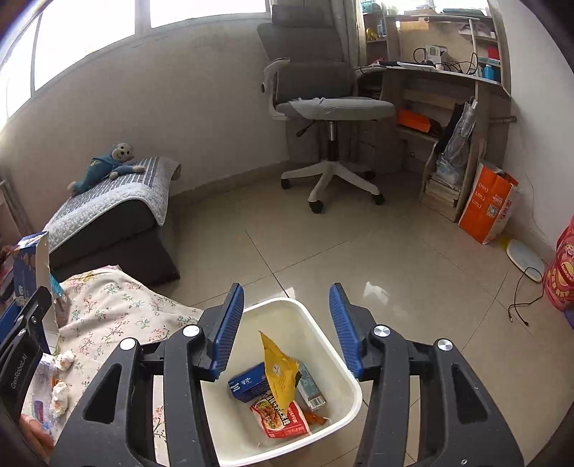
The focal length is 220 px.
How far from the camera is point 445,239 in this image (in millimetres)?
782

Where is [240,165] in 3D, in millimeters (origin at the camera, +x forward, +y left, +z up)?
(1268, 278, 420)

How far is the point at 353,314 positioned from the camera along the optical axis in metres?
0.089

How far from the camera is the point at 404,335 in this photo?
505 mm

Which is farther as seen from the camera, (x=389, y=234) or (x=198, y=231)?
(x=198, y=231)

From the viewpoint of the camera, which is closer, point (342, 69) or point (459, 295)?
point (459, 295)

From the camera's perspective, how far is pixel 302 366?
424 millimetres

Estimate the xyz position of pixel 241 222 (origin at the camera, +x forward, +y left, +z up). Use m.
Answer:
(1.010, 0.210, 0.058)

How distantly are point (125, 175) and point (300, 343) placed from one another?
798 millimetres

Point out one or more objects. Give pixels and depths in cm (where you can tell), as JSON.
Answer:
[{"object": "red wrapper", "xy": [282, 419], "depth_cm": 32.9}, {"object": "bed", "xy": [108, 212], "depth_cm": 48.3}, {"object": "office chair", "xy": [330, 108], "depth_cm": 69.4}, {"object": "white trash bin", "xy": [347, 375]}, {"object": "yellow snack bag", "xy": [278, 370]}, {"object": "small blue carton", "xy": [248, 386], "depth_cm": 38.5}]

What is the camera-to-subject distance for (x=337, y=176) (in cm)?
127.8

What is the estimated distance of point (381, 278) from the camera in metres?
0.678

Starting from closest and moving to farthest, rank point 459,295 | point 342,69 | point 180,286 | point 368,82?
point 459,295, point 180,286, point 342,69, point 368,82

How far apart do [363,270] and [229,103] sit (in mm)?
1068

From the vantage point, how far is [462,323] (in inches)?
18.84

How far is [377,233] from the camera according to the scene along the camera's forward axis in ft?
2.830

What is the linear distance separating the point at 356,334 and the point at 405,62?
1.150 m

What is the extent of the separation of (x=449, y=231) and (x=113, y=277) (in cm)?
123.3
